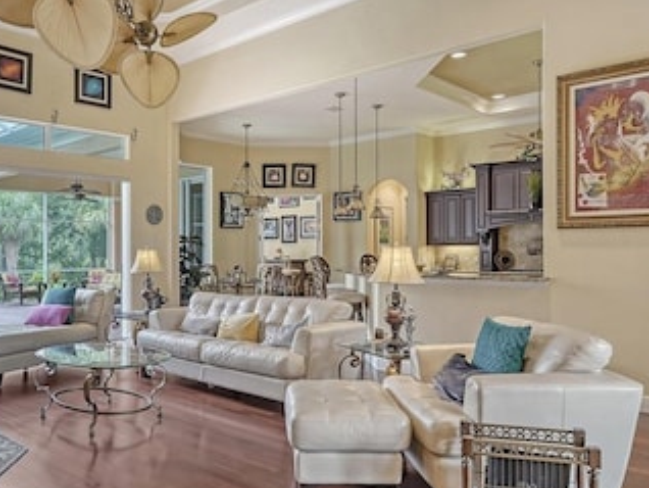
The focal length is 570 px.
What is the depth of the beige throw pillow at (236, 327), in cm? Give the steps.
Edges: (218, 329), (261, 329)
Physical size ~ 40.9 cm
Size in pixels = 261 - 218 = 43 px
Depth = focal length * physical size / size in pixels = 570 * 40.9 / 43 = 542.2 cm
